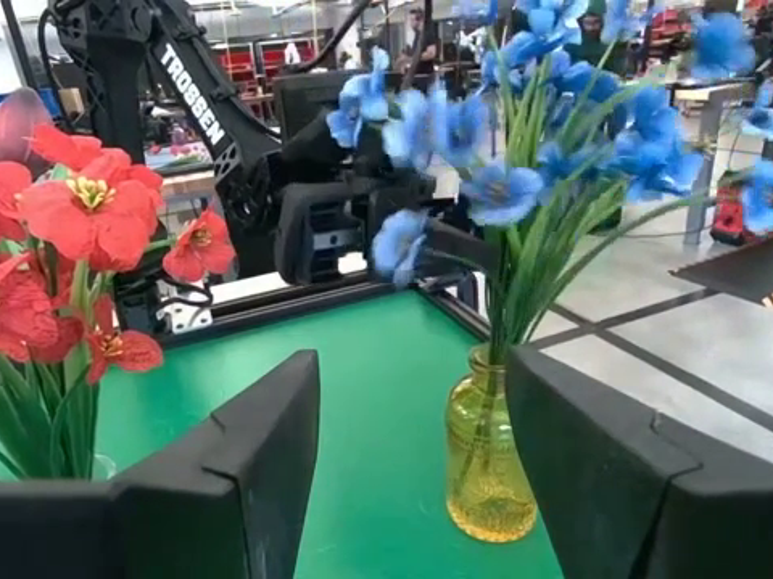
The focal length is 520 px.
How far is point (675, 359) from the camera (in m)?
2.098
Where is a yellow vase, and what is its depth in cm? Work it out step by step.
Position in the image: (490, 497)
Opposite edges: (461, 380), (500, 541)
Size in the image = sqrt((500 - 461)^2 + (541 - 380)^2) = 166 px
Actual size: about 11.1 cm
Depth = focal length * actual size / size in the image = 520 * 11.1 / 166 = 34.8 cm
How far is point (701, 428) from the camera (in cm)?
171.7
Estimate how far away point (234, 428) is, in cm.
7.0
